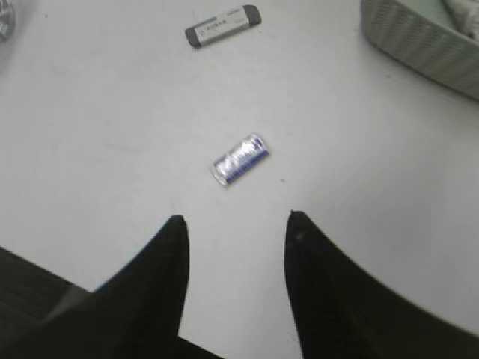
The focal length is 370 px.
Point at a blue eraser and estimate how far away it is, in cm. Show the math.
Position in the image: (239, 158)
Endpoints: (215, 178), (263, 141)
Size in the image = √((263 − 215)² + (178 − 141)²) = 61 px
Real size ≈ 5.1 cm
Distance from the camera = focal length × real size / size in the image = 370 × 5.1 / 61 = 30.9 cm
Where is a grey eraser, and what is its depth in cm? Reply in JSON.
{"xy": [223, 25], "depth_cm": 30.8}
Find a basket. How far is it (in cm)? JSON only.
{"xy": [419, 38], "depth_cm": 23.3}
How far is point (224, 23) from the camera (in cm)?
30.8
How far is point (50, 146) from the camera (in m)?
0.319
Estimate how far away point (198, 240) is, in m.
0.304
